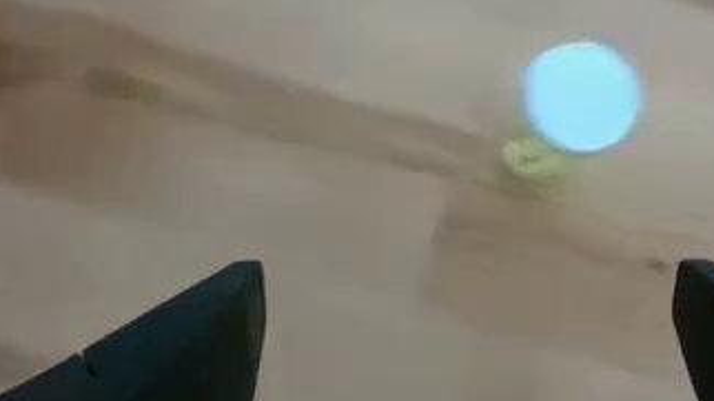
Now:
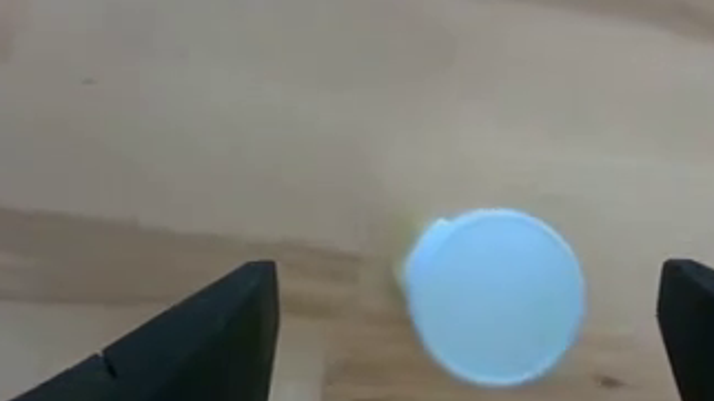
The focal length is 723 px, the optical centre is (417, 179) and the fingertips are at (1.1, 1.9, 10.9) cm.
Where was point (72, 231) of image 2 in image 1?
[283, 89]
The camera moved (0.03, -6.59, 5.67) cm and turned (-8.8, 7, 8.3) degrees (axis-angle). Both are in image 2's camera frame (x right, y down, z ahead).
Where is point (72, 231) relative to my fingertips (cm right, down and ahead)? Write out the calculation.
Match in image 1: (283, 89)
Lens distortion: small
Without the rotation = (283, 89) rotated by (8.8, -7, -8.3) degrees = (163, -3)
Disparity in y = -3 - 231 = -234 px
Pixels from centre = -3 - 179 = -182 px
Depth = (focal length * move down - pixels from centre * move ahead) / disparity = (723 * (-6.59) - (-182) * 5.67) / (-234) = (-4764.57 - (-1031.94)) / (-234) = -3732.63 / (-234) = 16.0 cm
Right of the camera = (x - centre x) * depth / focal length = (72 - 417) * 16.0 / 723 = -7.6 cm
Down from the camera = (y - centre y) * depth / focal length = (231 - 179) * 16.0 / 723 = 1.2 cm
From the fingertips = (right, down, depth) - fingertips = (-7.6, 1.2, 16.0) - (1.1, 1.9, 10.9) = (-8.7, -0.7, 5.1) cm
If I closed now, would that point be between the fingertips? no
